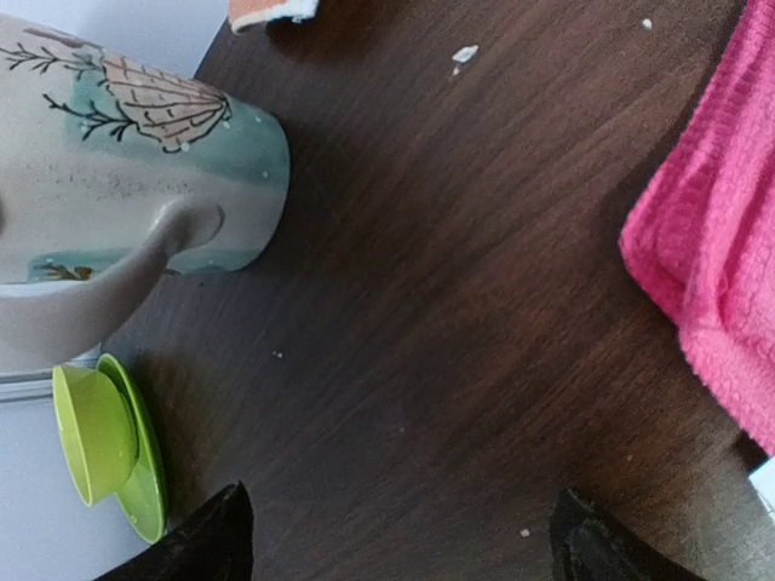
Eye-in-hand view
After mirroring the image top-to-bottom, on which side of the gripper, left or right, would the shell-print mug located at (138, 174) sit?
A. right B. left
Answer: B
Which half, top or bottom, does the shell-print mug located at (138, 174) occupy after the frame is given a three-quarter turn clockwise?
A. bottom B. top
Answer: A
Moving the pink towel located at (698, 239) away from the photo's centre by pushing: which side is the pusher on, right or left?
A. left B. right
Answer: A
